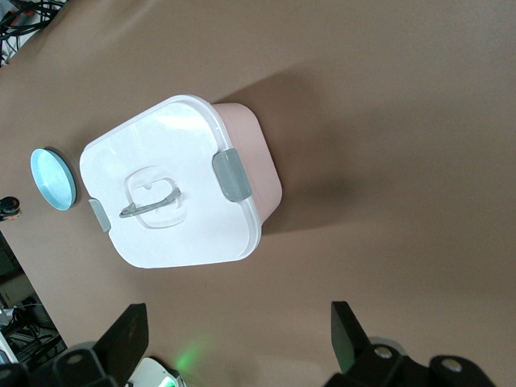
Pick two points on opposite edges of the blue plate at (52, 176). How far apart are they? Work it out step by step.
True size ≈ 17.8 cm
Edges: (39, 149), (68, 207)
Apparent size = √((68 − 39)² + (207 − 149)²) = 65 px
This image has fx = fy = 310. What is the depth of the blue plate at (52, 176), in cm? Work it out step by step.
Distance from the camera = focal length × true size / apparent size = 310 × 17.8 / 65 = 84.9 cm
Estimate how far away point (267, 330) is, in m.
0.684
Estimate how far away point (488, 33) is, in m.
0.341
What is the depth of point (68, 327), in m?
1.280
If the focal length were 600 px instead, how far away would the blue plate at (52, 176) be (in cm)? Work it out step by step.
Distance from the camera = focal length × true size / apparent size = 600 × 17.8 / 65 = 164.3 cm
